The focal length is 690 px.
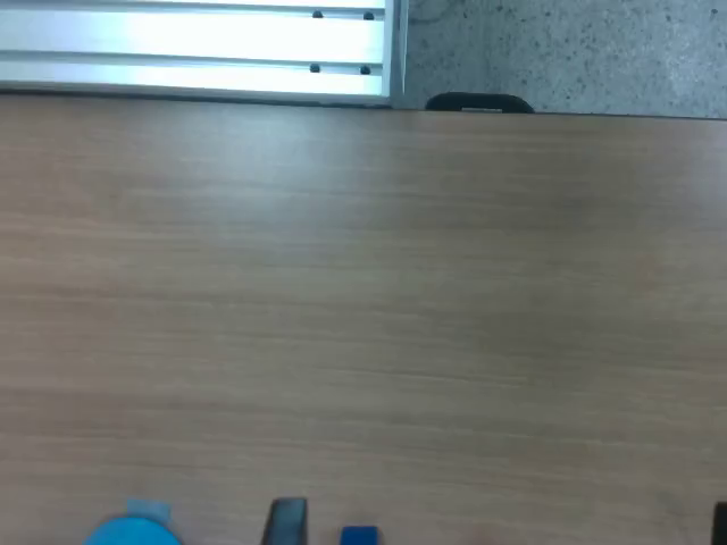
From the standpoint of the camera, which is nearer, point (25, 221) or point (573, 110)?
point (25, 221)

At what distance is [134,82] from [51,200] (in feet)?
0.39

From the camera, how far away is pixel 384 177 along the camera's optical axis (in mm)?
471

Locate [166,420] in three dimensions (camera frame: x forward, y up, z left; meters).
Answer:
(0.509, -0.107, 0.143)

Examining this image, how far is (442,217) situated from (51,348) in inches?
11.63

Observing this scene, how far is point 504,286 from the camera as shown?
1.565ft

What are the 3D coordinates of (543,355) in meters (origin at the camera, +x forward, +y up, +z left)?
(0.483, -0.056, -0.126)

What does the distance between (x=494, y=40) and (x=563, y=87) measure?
0.14m

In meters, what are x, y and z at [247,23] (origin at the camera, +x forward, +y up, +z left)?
(0.415, 0.149, 0.068)

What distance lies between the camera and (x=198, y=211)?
48.3cm

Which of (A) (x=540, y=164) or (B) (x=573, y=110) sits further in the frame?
(B) (x=573, y=110)

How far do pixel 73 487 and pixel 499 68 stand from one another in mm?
939

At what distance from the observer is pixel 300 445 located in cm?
50.5

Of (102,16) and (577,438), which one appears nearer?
(102,16)

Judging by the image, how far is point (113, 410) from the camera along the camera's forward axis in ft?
1.67

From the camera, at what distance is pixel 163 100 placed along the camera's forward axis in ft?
1.55

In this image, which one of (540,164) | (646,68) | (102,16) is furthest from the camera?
(646,68)

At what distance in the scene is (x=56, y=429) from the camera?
51.6cm

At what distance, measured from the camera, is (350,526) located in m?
0.51

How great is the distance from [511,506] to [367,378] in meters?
0.14

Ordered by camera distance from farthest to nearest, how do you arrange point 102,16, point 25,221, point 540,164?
point 25,221 > point 540,164 > point 102,16

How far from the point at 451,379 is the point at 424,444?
5.2 cm

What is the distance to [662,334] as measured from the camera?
0.47 metres
